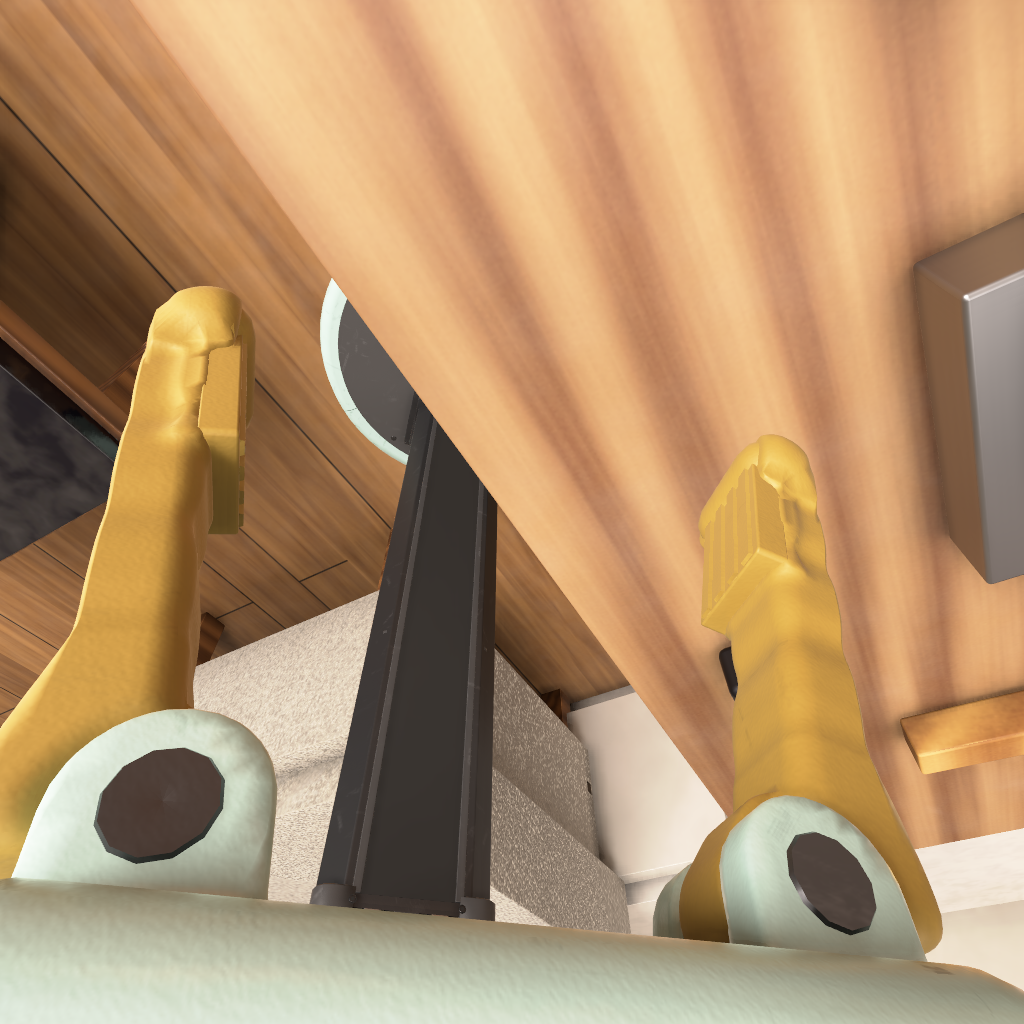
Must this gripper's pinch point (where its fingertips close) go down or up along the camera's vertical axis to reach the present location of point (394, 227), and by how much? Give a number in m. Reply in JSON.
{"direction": "up", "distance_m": 0.071}

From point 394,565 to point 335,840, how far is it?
268 mm

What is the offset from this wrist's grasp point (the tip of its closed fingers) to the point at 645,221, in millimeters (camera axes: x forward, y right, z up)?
(62, 44, 73)

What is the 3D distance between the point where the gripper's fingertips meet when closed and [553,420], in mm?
111

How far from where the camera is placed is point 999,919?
4.451 feet

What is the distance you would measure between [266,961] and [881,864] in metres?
0.06

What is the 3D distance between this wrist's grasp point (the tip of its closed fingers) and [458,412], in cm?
10.9

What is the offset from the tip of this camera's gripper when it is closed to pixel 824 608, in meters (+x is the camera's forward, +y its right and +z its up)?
(-0.033, 0.053, -0.035)

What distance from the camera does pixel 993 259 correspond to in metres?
0.19

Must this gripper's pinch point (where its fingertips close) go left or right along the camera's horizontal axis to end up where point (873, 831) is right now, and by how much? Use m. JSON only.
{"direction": "right", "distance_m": 0.044}

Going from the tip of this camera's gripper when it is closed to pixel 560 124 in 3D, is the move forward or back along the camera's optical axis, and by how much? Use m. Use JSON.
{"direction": "forward", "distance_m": 0.045}

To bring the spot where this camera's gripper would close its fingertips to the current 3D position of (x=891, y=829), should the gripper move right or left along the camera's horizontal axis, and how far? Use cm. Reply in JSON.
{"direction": "right", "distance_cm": 4.6}

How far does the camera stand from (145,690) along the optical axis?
0.06 m

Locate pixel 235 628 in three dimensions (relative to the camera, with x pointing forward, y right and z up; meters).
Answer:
(1.534, -0.682, -0.287)

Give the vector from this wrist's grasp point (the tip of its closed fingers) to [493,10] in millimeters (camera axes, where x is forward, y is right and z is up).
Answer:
(29, -3, 112)

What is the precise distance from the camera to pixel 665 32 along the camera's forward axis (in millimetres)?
166

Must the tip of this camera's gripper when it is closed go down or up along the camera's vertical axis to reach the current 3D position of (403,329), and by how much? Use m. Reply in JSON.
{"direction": "up", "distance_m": 0.045}

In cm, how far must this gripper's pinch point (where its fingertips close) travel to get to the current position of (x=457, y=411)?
10.9

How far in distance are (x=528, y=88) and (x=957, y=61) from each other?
0.12 m

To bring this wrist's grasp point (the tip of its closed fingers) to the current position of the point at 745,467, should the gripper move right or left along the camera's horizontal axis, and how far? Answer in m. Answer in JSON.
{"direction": "right", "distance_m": 0.051}
